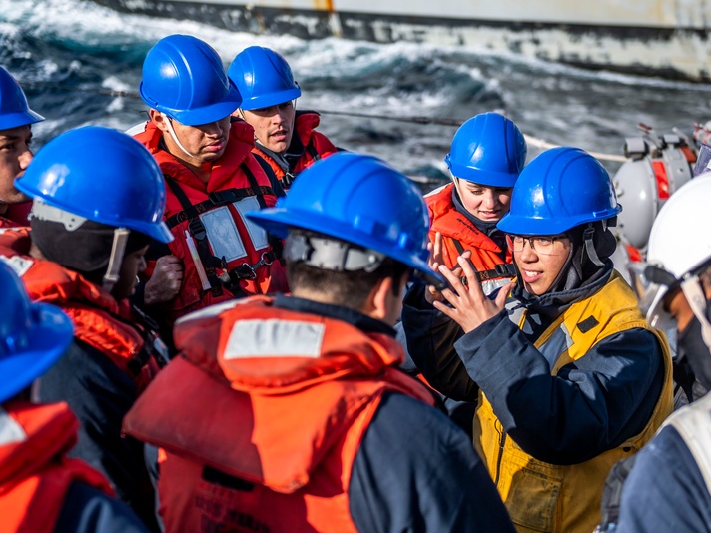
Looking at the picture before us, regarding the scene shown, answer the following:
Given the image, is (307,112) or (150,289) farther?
(307,112)

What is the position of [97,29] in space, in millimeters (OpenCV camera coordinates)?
(-6639, -6103, 22478)

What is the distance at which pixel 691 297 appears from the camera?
197cm

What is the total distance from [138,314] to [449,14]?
19668 mm

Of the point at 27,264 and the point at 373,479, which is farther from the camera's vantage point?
the point at 27,264

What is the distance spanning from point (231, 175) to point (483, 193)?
128 cm

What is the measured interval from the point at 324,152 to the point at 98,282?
336cm

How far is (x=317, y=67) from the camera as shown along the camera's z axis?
21.4m

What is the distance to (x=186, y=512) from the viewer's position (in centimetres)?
189

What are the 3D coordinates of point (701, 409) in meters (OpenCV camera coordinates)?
(0.72, 0.30, 1.75)

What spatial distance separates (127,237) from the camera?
105 inches

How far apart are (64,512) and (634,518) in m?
1.11

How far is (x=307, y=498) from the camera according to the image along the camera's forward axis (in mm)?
1771

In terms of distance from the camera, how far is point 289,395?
1768 millimetres

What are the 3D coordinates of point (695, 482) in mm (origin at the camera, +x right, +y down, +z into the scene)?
(684, 435, 1695)

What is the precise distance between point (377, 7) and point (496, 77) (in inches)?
144

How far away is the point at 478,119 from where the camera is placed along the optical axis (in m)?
4.56

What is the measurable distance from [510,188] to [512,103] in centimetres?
1563

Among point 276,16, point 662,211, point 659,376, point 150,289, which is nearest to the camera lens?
point 662,211

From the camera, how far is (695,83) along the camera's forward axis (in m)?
19.6

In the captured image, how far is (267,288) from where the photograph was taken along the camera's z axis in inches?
157

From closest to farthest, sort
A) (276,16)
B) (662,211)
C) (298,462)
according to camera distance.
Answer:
(298,462)
(662,211)
(276,16)
